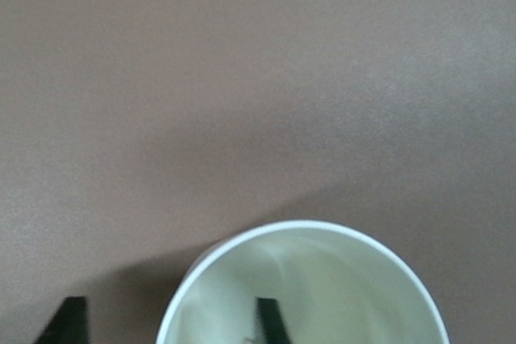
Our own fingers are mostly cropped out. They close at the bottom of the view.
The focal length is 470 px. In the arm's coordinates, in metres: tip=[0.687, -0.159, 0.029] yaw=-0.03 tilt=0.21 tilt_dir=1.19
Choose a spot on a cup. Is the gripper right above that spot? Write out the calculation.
Cup: at (354, 303)
Going straight down, the gripper lands at: (169, 337)
Offset right in the picture ~ 0.067 m
Offset up in the picture ~ 0.009 m
Picture right, in the arm's axes = (cos(yaw), sin(yaw)) = (cos(-0.03), sin(-0.03)) = (1.000, -0.030)
Picture up, in the arm's axes = (-sin(yaw), cos(yaw)) = (0.030, 1.000)
Move = offset right * picture right + offset up * picture up = 0.067 * (1.000, -0.030) + 0.009 * (0.030, 1.000) = (0.067, 0.007) m
Goal = tip + move = (0.687, -0.159) + (0.067, 0.007) = (0.754, -0.152) m
Length of the move = sqrt(0.067**2 + 0.007**2) = 0.067 m
Lined up (within 0.02 m)? 0.067 >= 0.02, so no
